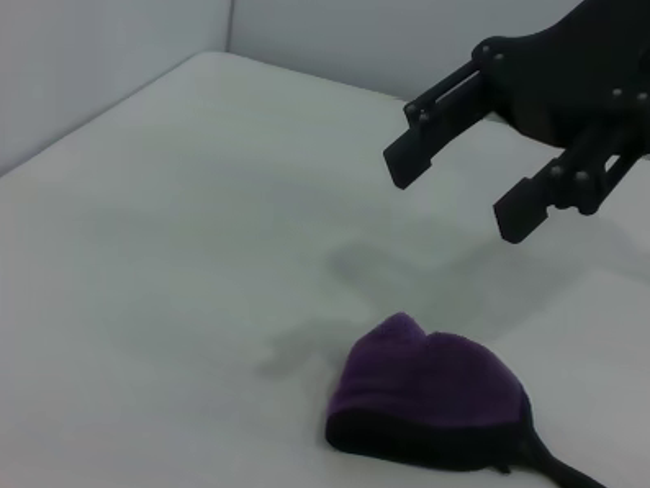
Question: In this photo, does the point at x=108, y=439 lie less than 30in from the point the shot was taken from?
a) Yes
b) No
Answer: a

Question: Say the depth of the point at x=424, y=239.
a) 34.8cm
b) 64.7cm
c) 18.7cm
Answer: b

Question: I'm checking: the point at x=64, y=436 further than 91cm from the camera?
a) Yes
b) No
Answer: b

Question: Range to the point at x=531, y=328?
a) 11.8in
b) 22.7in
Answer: b

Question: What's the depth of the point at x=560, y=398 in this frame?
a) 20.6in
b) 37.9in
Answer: a

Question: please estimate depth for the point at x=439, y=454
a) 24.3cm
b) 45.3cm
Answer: b

